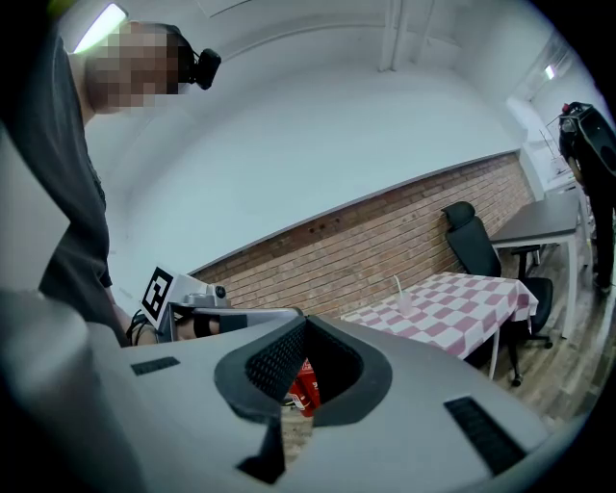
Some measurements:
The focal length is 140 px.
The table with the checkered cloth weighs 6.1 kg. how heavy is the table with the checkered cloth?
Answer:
It weighs 6.1 kg.
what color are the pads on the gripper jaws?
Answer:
Black
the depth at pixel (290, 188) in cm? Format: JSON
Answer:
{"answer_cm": 90.5}
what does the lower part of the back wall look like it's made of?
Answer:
It looks like it's made of brick.
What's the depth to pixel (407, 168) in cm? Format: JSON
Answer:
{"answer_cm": 80.9}
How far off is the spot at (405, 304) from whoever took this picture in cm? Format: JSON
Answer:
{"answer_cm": 61.1}
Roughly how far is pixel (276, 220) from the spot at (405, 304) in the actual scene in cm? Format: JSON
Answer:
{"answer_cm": 87.1}
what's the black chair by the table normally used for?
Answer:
Sitting on
